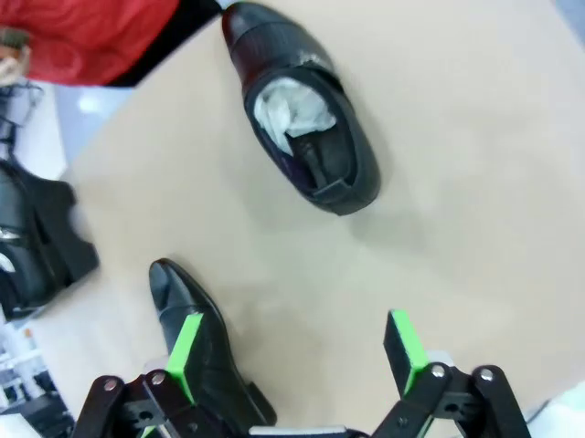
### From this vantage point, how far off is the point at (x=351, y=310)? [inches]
13.4in

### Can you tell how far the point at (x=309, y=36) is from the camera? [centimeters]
29.6cm

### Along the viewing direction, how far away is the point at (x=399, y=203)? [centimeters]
30.9cm

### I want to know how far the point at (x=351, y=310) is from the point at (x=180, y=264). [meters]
0.226m

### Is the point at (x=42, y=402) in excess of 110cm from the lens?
yes

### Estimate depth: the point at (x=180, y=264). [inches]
16.4in

